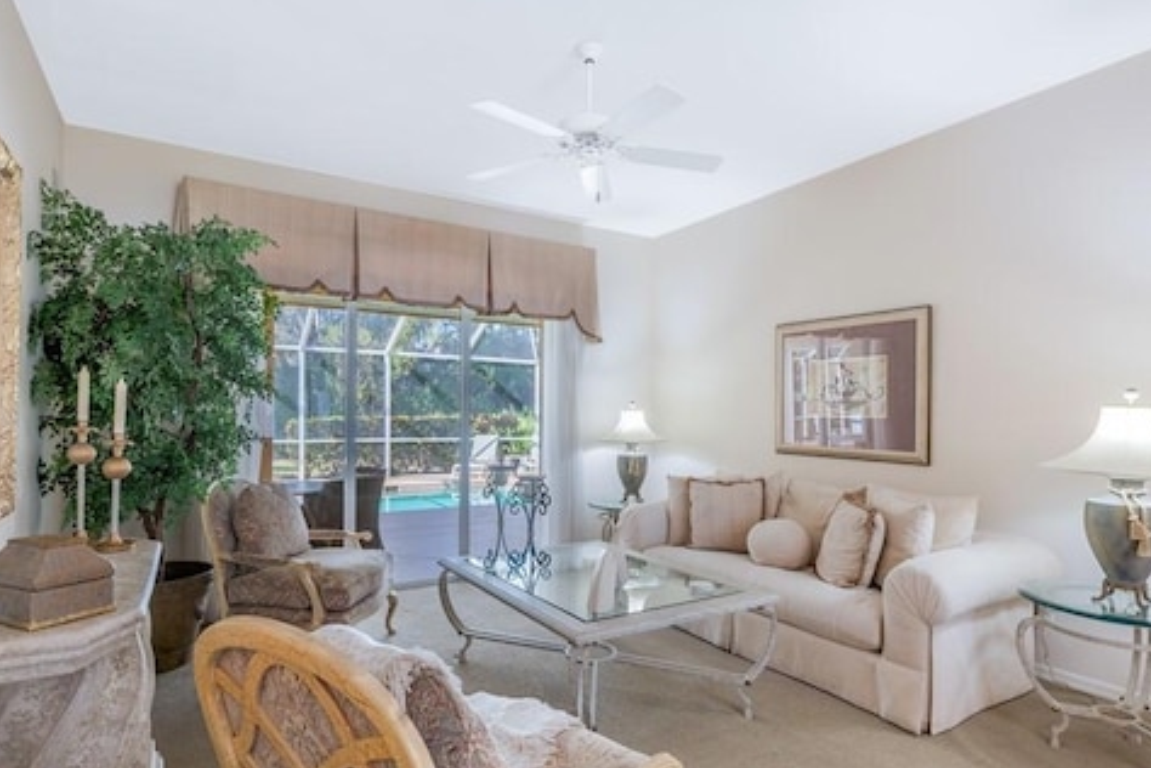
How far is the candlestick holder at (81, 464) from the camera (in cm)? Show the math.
Opposite edges: (81, 424), (81, 539)
Real size ≈ 37.3 cm
Apparent size = 539 - 424 = 115 px
Focal length ≈ 680 px
Depth = focal length * real size / apparent size = 680 * 37.3 / 115 = 220.6 cm
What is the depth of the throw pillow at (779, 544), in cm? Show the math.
Opposite edges: (746, 544), (812, 544)
Real size ≈ 35.3 cm
Apparent size = 812 - 746 = 66 px
Depth = focal length * real size / apparent size = 680 * 35.3 / 66 = 363.7 cm
